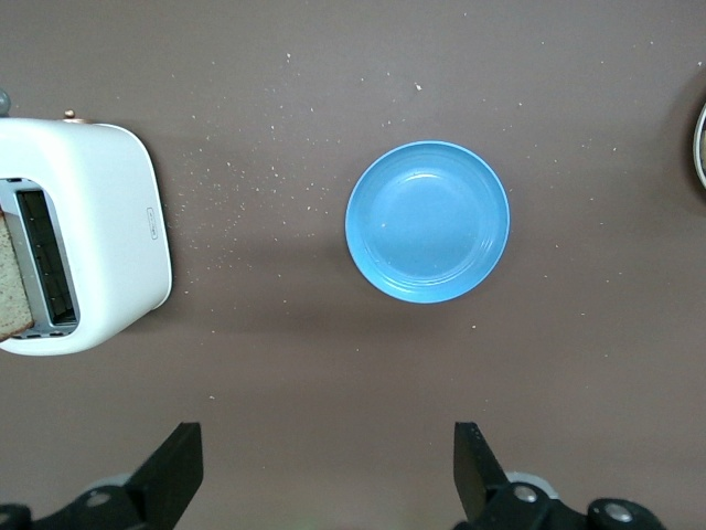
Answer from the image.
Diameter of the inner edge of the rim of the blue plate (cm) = 18
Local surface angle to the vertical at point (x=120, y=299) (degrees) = 3
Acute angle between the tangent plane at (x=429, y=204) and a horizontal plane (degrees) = 2
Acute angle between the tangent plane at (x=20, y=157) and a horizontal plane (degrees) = 2
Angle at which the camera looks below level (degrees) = 76
